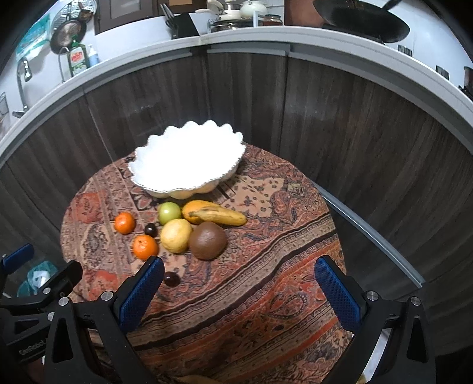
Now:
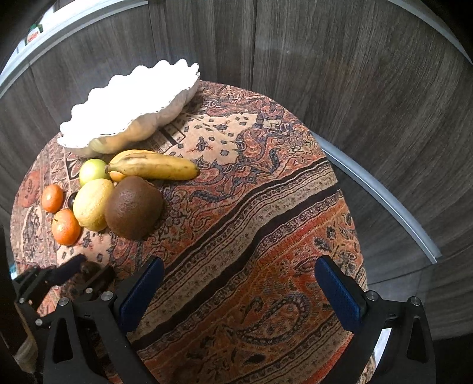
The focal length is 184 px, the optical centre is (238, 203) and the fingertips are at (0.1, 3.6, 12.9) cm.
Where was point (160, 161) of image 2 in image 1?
[226, 214]
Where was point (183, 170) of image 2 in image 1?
[239, 220]
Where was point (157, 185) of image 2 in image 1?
[222, 228]
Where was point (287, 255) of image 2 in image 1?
[298, 272]
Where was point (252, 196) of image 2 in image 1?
[280, 238]
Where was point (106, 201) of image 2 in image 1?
[189, 235]
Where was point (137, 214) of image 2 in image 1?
[215, 245]
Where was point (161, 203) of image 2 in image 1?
[227, 239]
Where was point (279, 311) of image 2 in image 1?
[292, 301]
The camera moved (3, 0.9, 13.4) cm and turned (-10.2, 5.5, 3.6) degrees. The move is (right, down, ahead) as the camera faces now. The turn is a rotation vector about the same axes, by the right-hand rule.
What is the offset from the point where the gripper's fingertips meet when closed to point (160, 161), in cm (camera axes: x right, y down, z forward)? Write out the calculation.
Same point in image 1: (226, 214)
Lens distortion: too large to triangulate
Estimated depth: about 17.5 cm
Right of the camera: about -8.1 cm
Down from the camera: about -4.3 cm
From the fingertips = (right, down, depth) - fingertips = (-8.1, -4.3, 17.5) - (0.1, 3.6, 12.9) = (-8.2, -7.9, 4.6) cm
Between the fingers? no
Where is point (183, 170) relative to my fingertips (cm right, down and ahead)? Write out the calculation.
Same point in image 1: (239, 220)
Lens distortion: too large to triangulate
Estimated depth: about 18.9 cm
Right of the camera: about -6.0 cm
Down from the camera: about -3.5 cm
From the fingertips = (right, down, depth) - fingertips = (-6.0, -3.5, 18.9) - (0.1, 3.6, 12.9) = (-6.1, -7.1, 6.0) cm
Between the fingers? no
